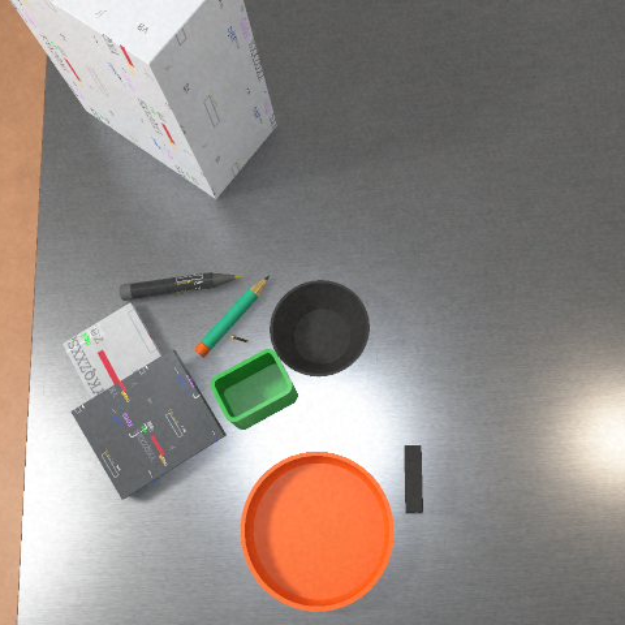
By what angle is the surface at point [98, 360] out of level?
0°
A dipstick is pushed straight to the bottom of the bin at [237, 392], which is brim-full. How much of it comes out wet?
0.04 metres
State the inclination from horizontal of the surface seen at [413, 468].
0°
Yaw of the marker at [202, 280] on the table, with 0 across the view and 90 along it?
6°
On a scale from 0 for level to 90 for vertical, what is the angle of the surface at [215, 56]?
90°
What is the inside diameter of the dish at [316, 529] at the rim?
0.13 metres
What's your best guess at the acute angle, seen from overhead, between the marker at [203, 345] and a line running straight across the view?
49°
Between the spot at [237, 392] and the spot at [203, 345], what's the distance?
0.06 metres
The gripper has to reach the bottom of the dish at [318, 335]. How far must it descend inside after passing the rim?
0.03 metres
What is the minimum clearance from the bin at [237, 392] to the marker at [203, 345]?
0.04 metres
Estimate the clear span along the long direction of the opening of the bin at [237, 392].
0.06 metres
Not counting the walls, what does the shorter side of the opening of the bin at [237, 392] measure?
0.04 metres
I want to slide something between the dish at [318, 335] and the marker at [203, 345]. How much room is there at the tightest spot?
0.04 metres
